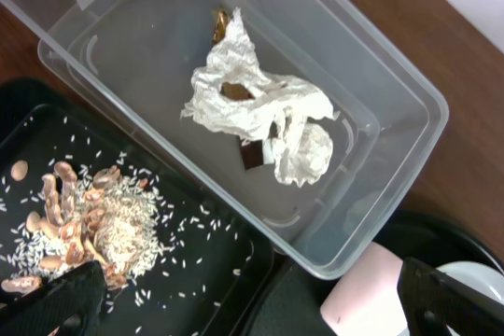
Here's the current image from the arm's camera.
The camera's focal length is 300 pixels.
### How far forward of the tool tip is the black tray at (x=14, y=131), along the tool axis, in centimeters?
18.8cm

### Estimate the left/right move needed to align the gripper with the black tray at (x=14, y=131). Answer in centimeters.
left 21.7cm

